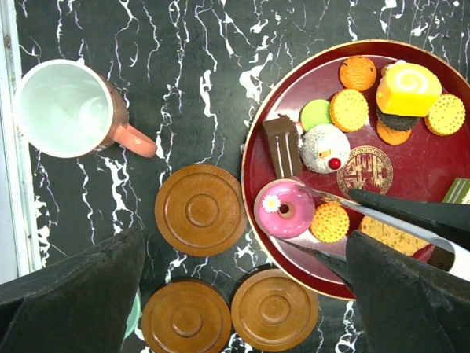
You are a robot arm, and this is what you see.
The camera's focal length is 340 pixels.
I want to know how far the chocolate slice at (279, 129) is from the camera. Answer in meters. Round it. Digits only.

0.36

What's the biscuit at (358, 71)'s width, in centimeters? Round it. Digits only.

4

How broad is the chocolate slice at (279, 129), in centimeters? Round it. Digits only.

3

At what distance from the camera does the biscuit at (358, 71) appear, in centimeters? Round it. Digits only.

39

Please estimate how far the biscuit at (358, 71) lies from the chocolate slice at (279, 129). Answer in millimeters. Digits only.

123

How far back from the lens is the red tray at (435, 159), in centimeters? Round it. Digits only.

41

